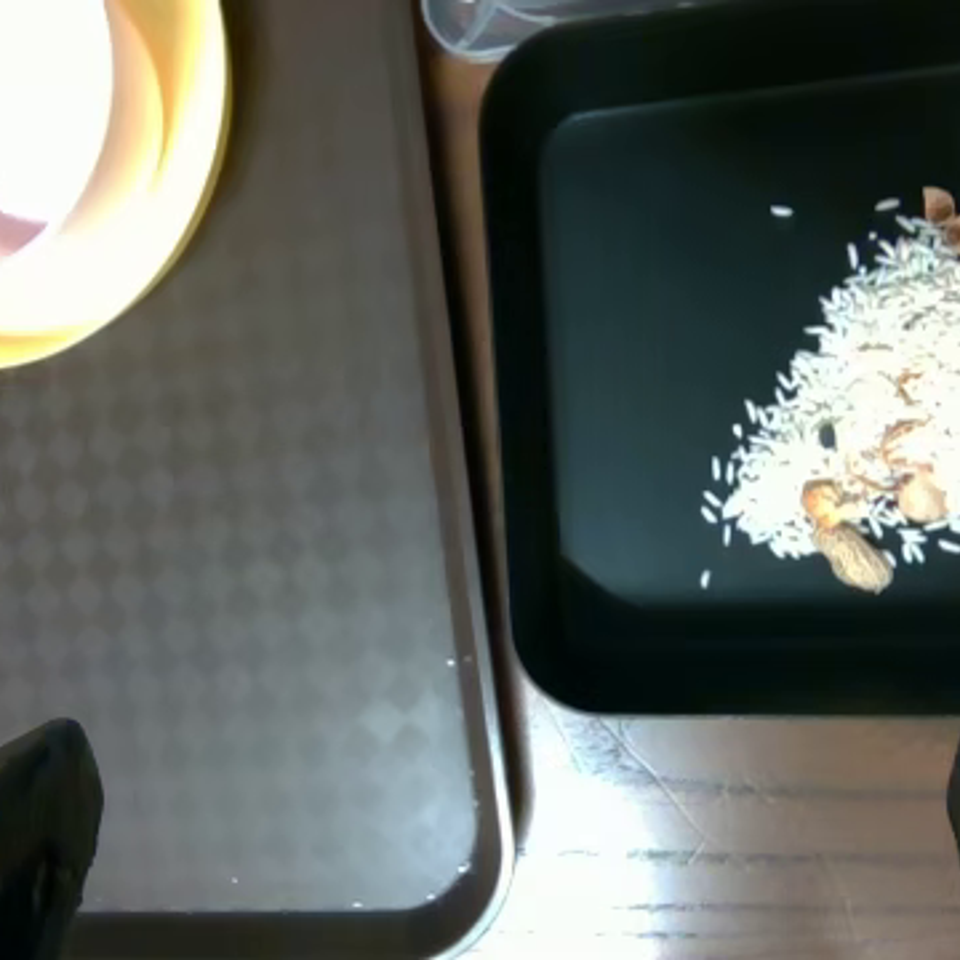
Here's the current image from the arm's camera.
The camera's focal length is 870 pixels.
Operator: Find the left/right offset of the black tray seen at (684, 118) relative to the tips of the gripper.
A) 5 cm to the right
B) 5 cm to the left
Robot: A
Operator: gripper pushed 10 cm where it points... still short of the black tray seen at (684, 118)?
A) No
B) Yes
Robot: B
